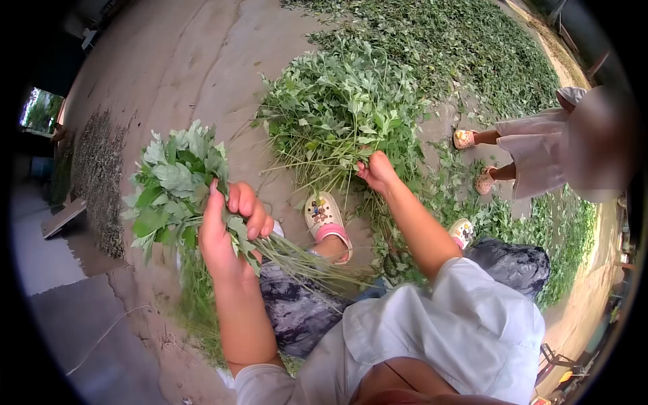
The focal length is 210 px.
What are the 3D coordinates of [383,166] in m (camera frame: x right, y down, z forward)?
(0.112, -0.064, 0.410)

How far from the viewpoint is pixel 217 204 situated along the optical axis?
16.2cm

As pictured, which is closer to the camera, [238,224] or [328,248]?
[238,224]

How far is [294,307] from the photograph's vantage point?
1.025 ft

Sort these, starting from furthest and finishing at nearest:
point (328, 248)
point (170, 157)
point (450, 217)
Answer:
point (450, 217)
point (328, 248)
point (170, 157)

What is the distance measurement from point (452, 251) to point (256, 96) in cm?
83.6

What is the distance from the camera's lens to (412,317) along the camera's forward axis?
218 millimetres

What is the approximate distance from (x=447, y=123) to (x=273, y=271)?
0.81 meters

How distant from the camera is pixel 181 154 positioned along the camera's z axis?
0.489ft

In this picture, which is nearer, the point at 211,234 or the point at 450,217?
the point at 211,234

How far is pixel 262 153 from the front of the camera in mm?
725

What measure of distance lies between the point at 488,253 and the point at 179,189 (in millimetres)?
612

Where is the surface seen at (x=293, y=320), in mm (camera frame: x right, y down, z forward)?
(-58, 206, 298)

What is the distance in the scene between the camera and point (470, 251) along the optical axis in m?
0.49

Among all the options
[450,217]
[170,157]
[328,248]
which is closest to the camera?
[170,157]

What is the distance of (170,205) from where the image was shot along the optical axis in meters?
0.14

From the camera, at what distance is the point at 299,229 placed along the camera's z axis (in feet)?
2.41

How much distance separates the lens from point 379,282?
684mm

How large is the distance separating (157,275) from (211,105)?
34.64 inches

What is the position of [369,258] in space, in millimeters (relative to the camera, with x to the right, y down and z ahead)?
(152, 222, 719)

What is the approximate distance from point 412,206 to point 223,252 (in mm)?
340

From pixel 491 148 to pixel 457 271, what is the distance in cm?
77.5
